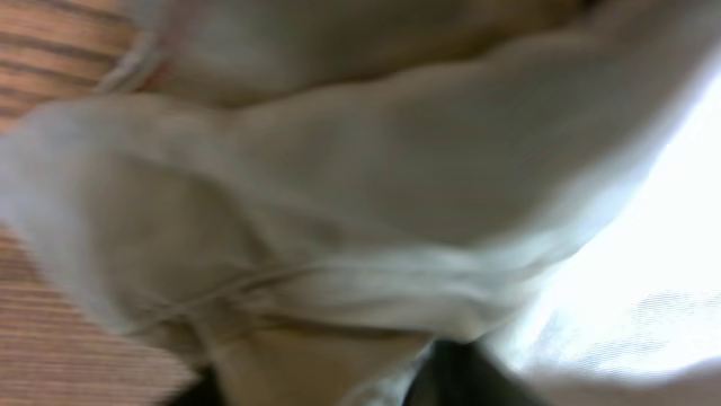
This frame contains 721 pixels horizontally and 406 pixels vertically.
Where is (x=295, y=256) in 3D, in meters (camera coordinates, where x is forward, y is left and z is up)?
(0.101, 0.018, -0.014)

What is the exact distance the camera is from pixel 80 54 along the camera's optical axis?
0.083 m

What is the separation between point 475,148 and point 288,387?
0.076 m

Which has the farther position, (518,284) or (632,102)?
(518,284)

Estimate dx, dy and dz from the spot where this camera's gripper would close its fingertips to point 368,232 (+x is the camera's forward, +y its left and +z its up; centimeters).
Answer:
(0.3, -0.3, 2.6)

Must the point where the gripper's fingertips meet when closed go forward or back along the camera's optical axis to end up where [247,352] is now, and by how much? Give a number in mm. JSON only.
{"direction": "back", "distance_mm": 24}

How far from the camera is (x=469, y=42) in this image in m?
0.086

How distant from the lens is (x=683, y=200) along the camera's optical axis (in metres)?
0.110

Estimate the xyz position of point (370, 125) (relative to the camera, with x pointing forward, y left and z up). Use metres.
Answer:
(0.088, -0.002, 0.019)

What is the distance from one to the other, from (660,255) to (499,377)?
0.093 meters

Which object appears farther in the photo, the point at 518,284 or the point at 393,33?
the point at 518,284

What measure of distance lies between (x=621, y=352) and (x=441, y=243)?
0.319ft

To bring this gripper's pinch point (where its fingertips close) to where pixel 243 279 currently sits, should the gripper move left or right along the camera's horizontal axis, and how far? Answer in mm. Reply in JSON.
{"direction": "left", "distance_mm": 33}

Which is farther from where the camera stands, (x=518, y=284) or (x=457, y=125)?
(x=518, y=284)

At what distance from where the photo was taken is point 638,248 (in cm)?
11.6

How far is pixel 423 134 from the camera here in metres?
0.090

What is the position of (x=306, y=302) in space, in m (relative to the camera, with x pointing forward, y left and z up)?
(0.104, 0.016, -0.028)

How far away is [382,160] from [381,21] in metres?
0.032

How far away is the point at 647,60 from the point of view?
8.7 cm

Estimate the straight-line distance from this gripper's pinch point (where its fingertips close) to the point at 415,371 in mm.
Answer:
18

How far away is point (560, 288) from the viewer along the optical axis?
121 millimetres

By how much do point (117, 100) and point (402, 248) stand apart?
80 mm

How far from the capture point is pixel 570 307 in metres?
0.126

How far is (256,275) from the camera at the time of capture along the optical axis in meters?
0.104

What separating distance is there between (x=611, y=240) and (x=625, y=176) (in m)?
0.024
